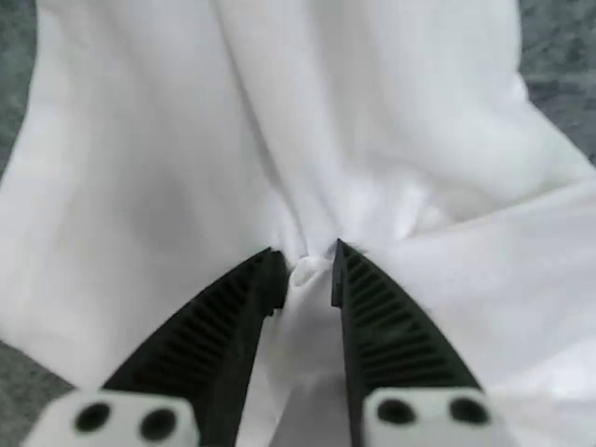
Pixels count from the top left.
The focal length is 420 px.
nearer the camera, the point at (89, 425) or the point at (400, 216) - the point at (89, 425)
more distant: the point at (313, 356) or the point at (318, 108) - the point at (313, 356)
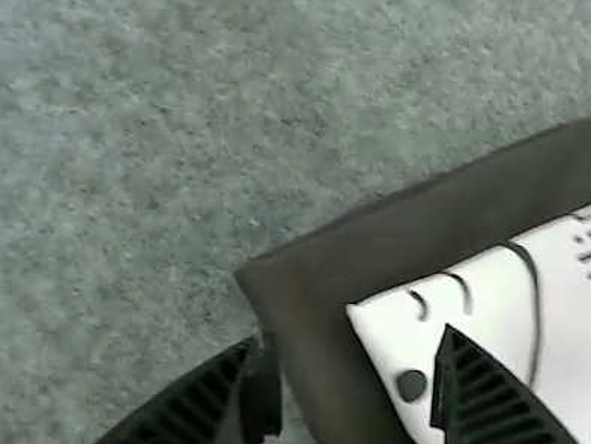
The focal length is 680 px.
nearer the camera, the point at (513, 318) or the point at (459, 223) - the point at (513, 318)
